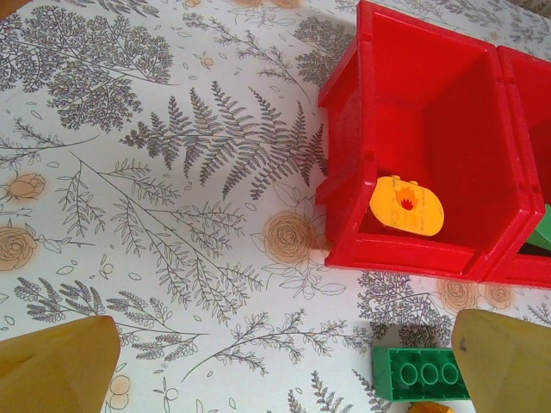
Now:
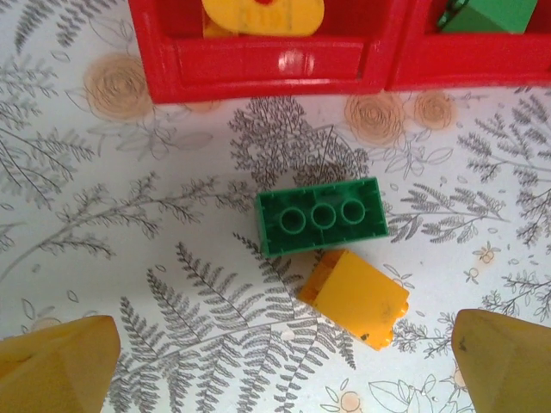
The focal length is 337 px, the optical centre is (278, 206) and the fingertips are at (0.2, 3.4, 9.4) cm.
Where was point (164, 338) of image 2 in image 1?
out of view
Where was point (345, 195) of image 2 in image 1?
[445, 359]
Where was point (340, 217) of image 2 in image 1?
[441, 377]
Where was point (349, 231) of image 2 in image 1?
[446, 389]
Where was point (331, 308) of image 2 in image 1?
out of view
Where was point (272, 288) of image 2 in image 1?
out of view
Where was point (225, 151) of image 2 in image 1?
[353, 301]
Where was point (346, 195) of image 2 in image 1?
[445, 360]
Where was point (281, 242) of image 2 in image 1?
[400, 390]
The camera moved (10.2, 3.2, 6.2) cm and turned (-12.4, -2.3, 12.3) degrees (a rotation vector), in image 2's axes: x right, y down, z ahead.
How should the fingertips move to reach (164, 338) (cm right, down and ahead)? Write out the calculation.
In image 1: out of view, so can't triangulate
Depth ≈ 16.6 cm
Right of the camera = (x − centre x) × depth ÷ focal length = (164 − 278) × 16.6 ÷ 337 = -5.6 cm
Down from the camera = (y − centre y) × depth ÷ focal length = (338 − 206) × 16.6 ÷ 337 = 6.5 cm
From the fingertips = (right, down, depth) − fingertips = (-5.6, 6.5, 16.6) − (0.2, 3.4, 9.4) = (-5.8, 3.1, 7.2) cm
Between the fingers? no
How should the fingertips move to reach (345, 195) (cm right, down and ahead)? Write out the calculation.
In image 1: (445, 359)
Lens distortion: small
With the camera's turn undone = (445, 359) rotated by (12.4, 2.3, -12.3) degrees = (472, 243)
Disparity in x = 472 − 345 = 127 px
Pixels from centre = 472 − 278 = 194 px
Depth = (focal length × move right − pixels from centre × move ahead) ÷ disparity = (337 × 10.2 − 194 × 6.2) ÷ 127 = (3437.4 − 1202.8) ÷ 127 = 2234.6 ÷ 127 = 17.6 cm
Right of the camera = (x − centre x) × depth ÷ focal length = (345 − 278) × 17.6 ÷ 337 = 3.5 cm
Down from the camera = (y − centre y) × depth ÷ focal length = (195 − 206) × 17.6 ÷ 337 = -0.6 cm
From the fingertips = (right, down, depth) − fingertips = (3.5, -0.6, 17.6) − (0.2, 3.4, 9.4) = (3.3, -4.0, 8.2) cm
Between the fingers? no
